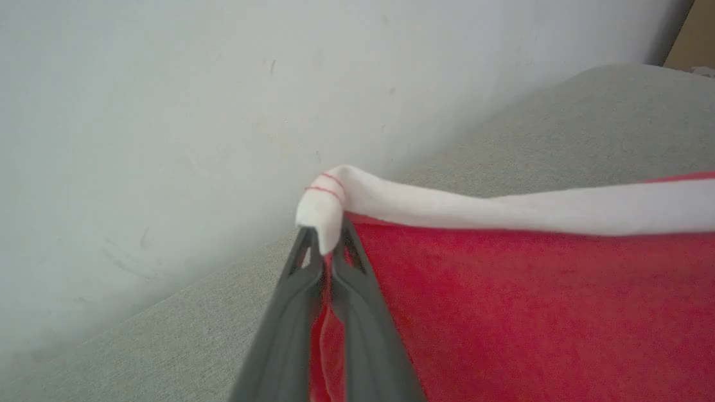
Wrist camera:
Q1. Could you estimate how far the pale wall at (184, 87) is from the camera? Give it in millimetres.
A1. about 271 mm

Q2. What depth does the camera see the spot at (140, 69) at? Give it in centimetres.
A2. about 24.2 cm

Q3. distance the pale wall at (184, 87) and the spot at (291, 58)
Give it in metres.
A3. about 0.107 m

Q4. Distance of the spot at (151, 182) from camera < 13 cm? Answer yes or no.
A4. no

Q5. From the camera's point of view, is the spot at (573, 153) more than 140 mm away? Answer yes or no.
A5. yes

